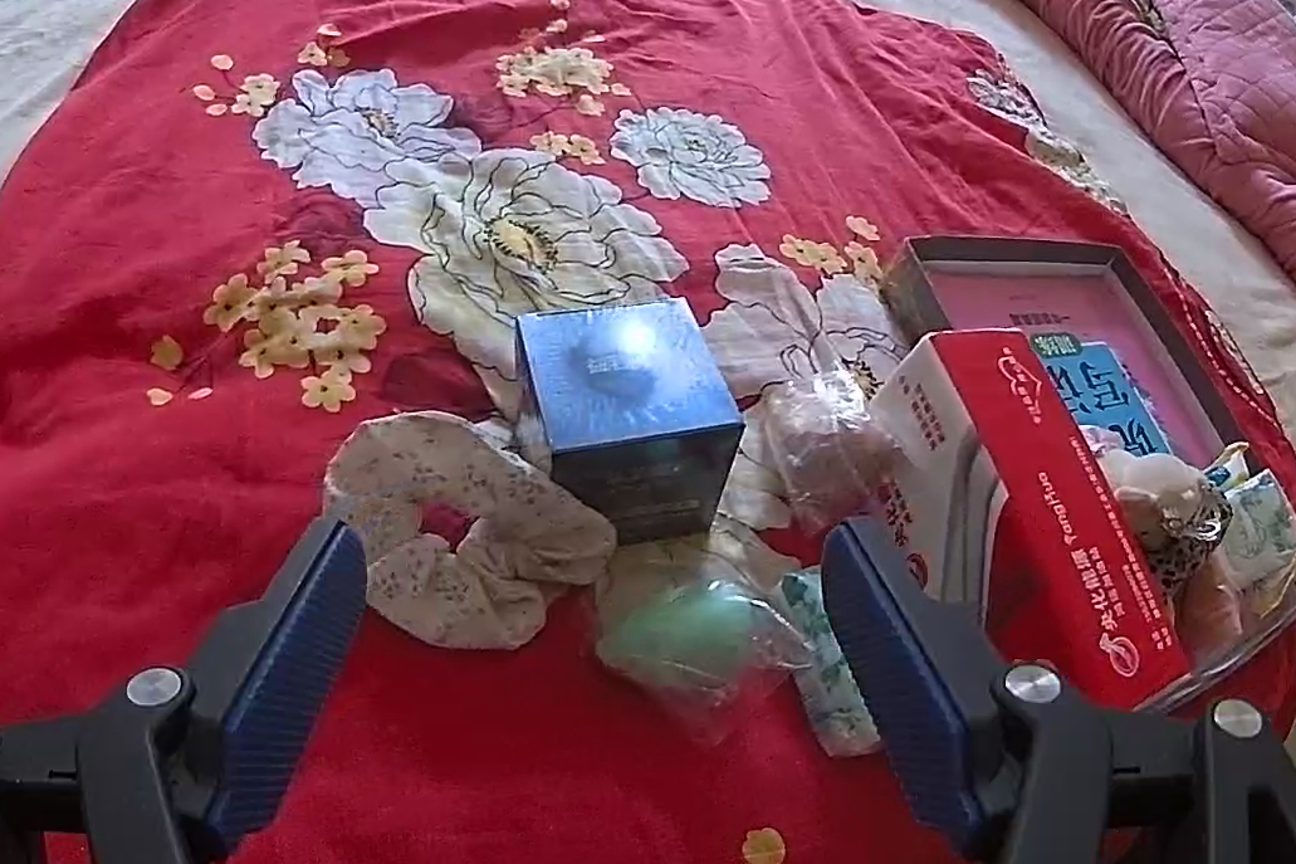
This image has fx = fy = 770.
Swinging the camera left or right would put the red flowered cloth near <131, 327> farther from the centre of view. Which is it? Answer: right
Scanning sideways across the image, starting from which edge, left or right, would the red flowered cloth near <131, 327> turn up sooner? Answer: left
